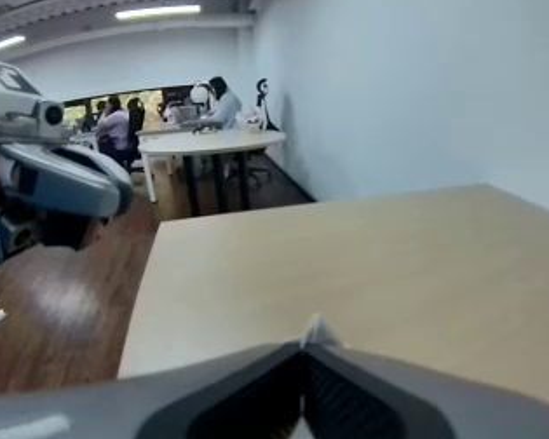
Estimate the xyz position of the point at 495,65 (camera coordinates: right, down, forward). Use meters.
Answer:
(0.722, -0.521, 0.620)

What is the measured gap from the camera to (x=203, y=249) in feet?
1.483

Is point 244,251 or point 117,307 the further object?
point 117,307

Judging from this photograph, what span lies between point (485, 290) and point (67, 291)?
6.757 feet

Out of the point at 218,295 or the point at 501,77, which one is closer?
the point at 218,295

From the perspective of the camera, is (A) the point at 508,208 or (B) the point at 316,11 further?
(B) the point at 316,11

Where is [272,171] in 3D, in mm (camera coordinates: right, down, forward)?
(-29, -691, 3741)

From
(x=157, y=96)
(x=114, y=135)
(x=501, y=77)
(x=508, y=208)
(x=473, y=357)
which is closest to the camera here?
(x=473, y=357)

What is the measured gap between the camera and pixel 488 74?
0.657 m

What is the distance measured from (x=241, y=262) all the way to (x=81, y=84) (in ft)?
20.035

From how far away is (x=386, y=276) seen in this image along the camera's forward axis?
0.359 metres

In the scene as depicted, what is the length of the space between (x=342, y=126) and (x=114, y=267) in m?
1.906

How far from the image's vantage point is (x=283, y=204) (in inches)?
103.66

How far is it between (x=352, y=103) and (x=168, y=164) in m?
3.539

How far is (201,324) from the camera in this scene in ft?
0.980

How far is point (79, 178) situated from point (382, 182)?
147.1cm

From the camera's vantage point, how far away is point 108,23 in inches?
152.19

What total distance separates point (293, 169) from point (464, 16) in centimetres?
239.6

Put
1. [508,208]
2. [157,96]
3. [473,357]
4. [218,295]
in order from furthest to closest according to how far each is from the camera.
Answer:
[157,96], [508,208], [218,295], [473,357]

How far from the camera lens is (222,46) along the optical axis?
15.403 feet

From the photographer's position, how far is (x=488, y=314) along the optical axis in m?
0.264

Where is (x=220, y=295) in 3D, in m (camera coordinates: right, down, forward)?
(-0.073, 0.102, 0.344)

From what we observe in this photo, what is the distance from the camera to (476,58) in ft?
2.247
